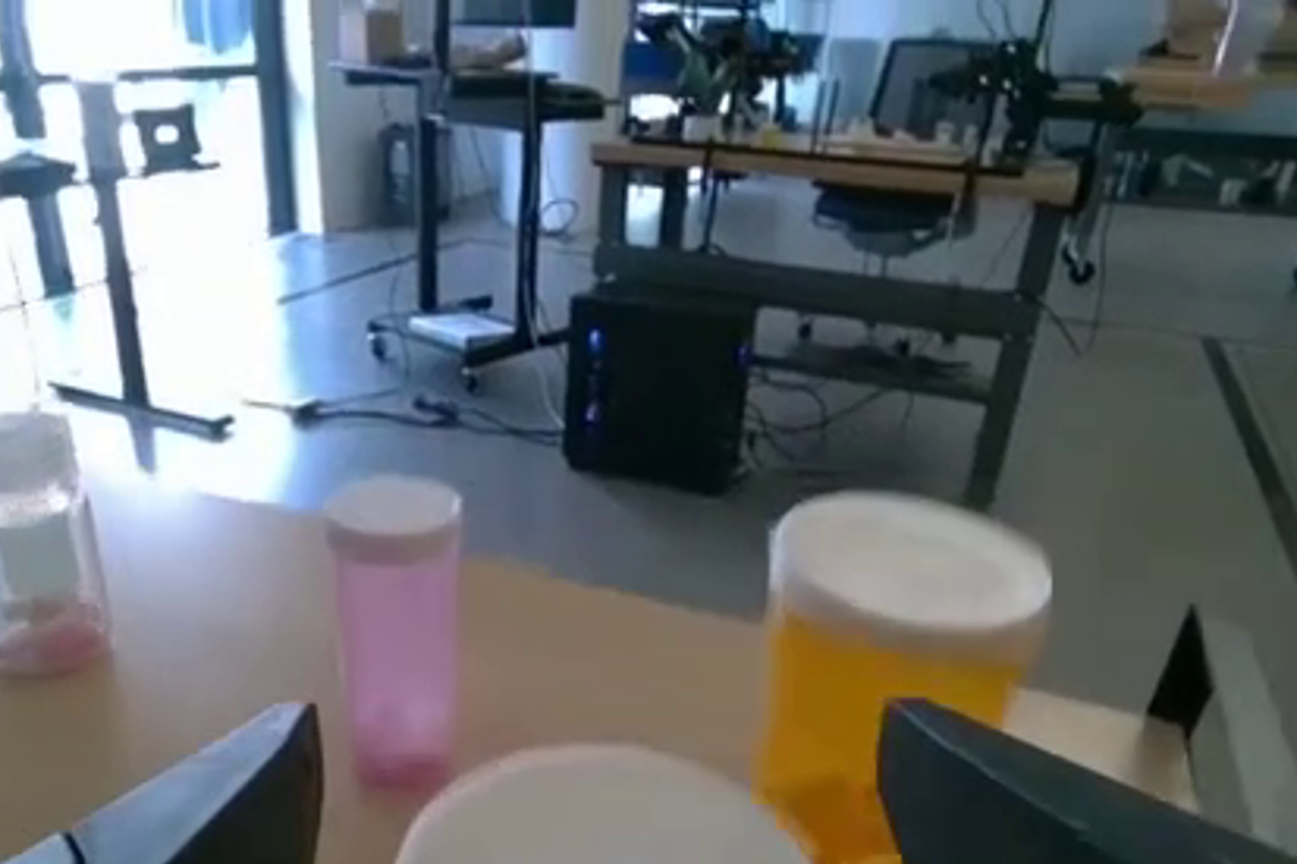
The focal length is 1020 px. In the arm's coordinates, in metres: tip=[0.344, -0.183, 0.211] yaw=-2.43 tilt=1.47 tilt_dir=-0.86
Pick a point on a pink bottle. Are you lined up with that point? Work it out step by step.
Pink bottle: pixel (390, 516)
Going straight down, the gripper lands at: (616, 801)
Error right in the picture ≈ -0.035 m
Error up in the picture ≈ 0.086 m
Picture right, in the arm's axes = (cos(yaw), sin(yaw)) = (cos(-2.43), sin(-2.43)) = (-0.757, -0.653)
Picture up, in the arm's axes = (-sin(yaw), cos(yaw)) = (0.653, -0.757)
Move = error right * picture right + error up * picture up = -0.035 * (-0.757, -0.653) + 0.086 * (0.653, -0.757) = (0.083, -0.042) m
New position = tip + move = (0.344, -0.183) + (0.083, -0.042) = (0.427, -0.225) m
Length of the move = sqrt(0.083^2 + (-0.042)^2) = 0.093 m
Lined up (within 0.02 m)? 0.093 >= 0.02, so no
